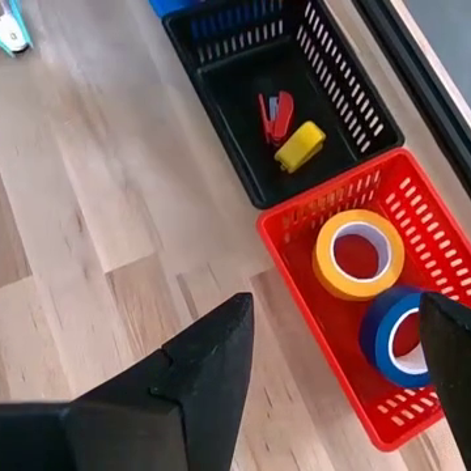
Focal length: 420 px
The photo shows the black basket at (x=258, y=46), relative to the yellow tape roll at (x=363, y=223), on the left.
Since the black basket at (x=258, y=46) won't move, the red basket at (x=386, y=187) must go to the left in the image to meet it.
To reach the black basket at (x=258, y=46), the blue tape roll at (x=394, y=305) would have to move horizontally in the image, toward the left.
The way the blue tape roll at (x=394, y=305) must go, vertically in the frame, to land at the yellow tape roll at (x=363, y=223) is up.
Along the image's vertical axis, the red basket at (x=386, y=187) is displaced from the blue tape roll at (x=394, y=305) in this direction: up.
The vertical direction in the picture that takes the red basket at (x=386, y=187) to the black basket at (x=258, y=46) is up.
